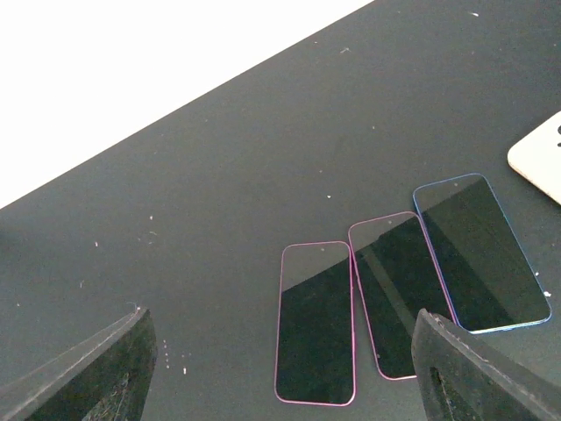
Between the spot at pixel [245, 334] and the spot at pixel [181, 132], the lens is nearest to the spot at pixel [245, 334].
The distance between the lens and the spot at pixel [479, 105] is 15.2 inches.
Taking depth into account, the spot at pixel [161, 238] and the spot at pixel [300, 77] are 11.8 inches apart.
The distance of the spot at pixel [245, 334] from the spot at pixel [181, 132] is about 13.0 inches.
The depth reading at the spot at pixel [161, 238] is 17.1 inches.
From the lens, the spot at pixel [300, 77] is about 19.8 inches away.
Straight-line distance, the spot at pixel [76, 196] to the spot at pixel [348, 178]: 16.3 inches.
